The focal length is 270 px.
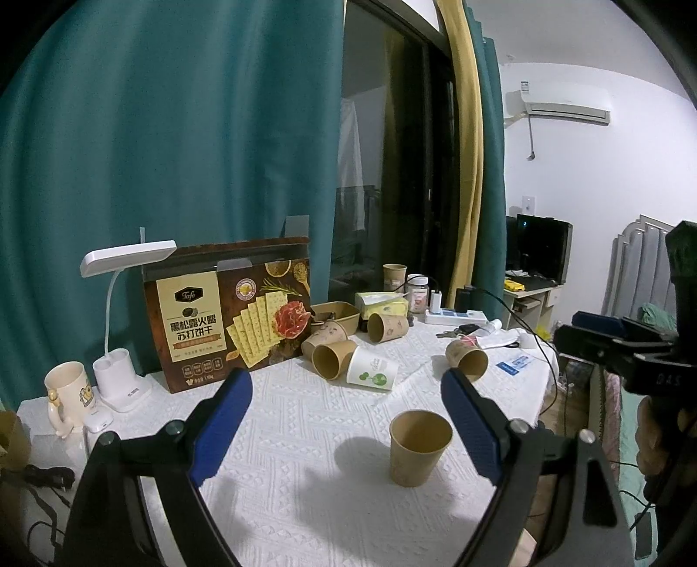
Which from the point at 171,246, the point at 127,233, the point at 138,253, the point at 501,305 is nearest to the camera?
the point at 138,253

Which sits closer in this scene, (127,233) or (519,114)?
(127,233)

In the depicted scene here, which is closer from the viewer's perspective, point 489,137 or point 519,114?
point 489,137

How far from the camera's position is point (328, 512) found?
0.23 metres

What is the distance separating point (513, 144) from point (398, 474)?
249.0 cm

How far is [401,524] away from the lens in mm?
211

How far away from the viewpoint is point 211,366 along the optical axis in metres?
0.45

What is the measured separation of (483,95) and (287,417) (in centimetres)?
151.8

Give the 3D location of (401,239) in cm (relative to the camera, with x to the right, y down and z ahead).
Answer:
(29.4, -30.4, 136.9)

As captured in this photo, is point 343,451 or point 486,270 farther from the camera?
point 486,270

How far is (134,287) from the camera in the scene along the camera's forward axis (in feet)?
1.38

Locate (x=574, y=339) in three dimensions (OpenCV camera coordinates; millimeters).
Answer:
(150, 27, 127)

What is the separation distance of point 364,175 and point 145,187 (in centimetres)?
126.9

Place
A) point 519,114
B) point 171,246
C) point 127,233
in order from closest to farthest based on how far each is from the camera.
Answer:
point 171,246 < point 127,233 < point 519,114

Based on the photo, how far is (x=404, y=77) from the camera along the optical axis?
109.9 centimetres

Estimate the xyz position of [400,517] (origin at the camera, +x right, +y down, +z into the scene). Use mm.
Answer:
(61, 246, 220)

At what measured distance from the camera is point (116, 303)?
39.4 cm

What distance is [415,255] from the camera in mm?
1316

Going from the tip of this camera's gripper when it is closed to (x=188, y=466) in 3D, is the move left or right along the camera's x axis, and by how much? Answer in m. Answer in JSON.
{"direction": "left", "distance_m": 0.044}

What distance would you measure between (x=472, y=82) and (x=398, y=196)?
747 mm

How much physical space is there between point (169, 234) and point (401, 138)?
124.5cm

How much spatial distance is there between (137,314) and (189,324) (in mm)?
169

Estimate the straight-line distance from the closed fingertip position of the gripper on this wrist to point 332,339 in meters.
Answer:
0.42

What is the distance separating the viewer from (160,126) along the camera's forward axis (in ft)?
1.12

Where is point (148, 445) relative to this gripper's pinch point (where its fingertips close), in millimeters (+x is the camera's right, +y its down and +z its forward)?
(-62, 12, -72)

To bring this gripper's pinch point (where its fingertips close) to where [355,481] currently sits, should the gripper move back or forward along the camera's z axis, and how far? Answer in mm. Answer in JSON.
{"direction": "forward", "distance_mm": 146}

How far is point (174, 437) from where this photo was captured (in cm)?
6.4
